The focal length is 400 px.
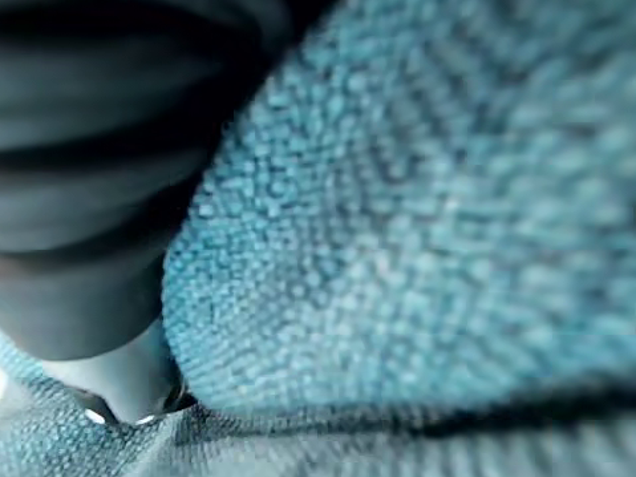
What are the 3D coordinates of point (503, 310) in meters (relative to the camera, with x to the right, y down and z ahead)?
(0.015, 0.006, 0.033)

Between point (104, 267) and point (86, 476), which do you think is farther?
point (86, 476)

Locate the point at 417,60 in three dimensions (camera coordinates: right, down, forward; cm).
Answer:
(0.9, -1.6, 3.7)

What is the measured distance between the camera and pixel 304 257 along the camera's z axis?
0.151 ft

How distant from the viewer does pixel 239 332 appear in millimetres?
54

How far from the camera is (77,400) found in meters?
0.08

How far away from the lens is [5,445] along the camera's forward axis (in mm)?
78

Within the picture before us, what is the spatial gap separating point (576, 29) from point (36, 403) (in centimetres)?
10.8

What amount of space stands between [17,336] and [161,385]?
2.5 cm

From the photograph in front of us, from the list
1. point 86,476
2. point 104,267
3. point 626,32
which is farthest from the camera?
point 86,476

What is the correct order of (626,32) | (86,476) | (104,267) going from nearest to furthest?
(626,32) < (104,267) < (86,476)

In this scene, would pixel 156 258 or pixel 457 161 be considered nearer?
pixel 457 161

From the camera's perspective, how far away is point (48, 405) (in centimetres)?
8.0

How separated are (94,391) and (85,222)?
0.129 ft

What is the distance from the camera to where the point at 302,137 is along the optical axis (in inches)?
1.71

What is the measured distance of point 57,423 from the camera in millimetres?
78

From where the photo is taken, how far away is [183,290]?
0.06 metres

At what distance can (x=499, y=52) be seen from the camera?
3.4cm

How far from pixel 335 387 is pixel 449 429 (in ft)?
0.04

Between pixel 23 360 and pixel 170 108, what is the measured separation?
0.245 feet

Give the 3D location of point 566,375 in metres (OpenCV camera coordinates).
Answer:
(0.019, 0.011, 0.033)
